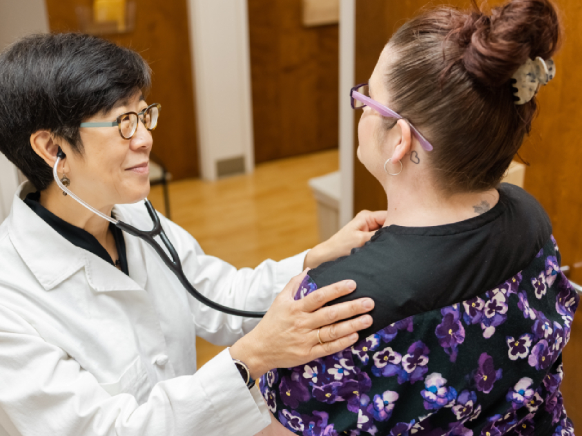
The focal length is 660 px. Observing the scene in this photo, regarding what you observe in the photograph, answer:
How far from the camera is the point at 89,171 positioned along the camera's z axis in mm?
1078

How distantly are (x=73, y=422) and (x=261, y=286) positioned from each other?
0.51 m

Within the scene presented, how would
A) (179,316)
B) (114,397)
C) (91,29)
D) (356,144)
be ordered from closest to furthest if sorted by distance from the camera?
(114,397), (179,316), (356,144), (91,29)

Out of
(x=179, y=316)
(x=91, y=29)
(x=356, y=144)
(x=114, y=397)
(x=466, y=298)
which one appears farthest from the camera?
(x=91, y=29)

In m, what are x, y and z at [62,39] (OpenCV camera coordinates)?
(-0.37, -0.29, 1.07)

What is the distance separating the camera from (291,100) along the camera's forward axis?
4.86 meters

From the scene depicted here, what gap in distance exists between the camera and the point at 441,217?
2.91ft

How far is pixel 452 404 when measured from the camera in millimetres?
854

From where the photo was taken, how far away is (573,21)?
1.34 metres

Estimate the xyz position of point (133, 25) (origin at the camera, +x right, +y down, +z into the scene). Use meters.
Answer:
(-0.97, -1.19, 4.07)

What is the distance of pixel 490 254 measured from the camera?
2.87 ft

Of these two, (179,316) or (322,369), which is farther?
(179,316)

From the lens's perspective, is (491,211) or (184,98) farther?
(184,98)

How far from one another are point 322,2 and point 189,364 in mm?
3831

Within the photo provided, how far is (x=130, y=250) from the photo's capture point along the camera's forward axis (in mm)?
1253

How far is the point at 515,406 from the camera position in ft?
2.99

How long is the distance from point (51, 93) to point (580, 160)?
1.04 meters

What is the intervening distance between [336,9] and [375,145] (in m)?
4.09

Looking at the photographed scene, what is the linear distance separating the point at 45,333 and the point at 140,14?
3.42 metres

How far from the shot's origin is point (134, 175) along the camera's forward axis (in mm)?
1103

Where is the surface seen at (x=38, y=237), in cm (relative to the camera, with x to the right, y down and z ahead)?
(-43, 3, 111)

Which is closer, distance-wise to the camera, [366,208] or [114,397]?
[114,397]

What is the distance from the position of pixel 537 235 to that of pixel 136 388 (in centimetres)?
70
